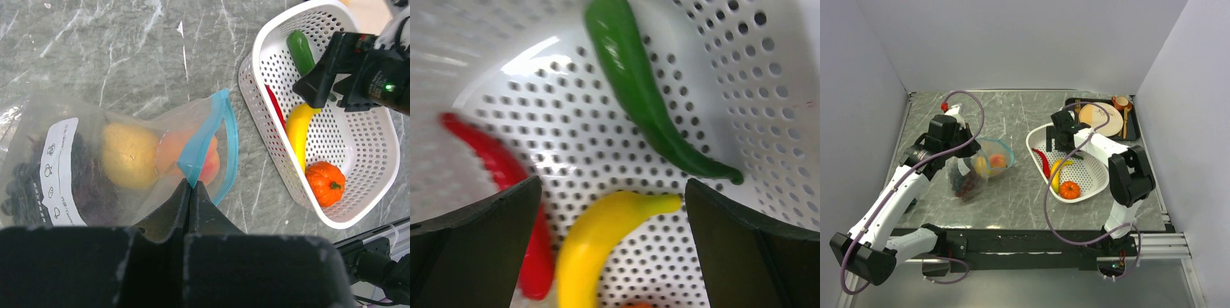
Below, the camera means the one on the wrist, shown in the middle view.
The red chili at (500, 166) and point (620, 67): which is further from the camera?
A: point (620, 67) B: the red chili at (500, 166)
B
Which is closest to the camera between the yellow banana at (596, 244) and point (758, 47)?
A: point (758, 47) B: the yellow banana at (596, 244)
A
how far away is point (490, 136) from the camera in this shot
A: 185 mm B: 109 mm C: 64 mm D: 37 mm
A
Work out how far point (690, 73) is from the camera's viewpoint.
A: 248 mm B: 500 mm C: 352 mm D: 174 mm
D
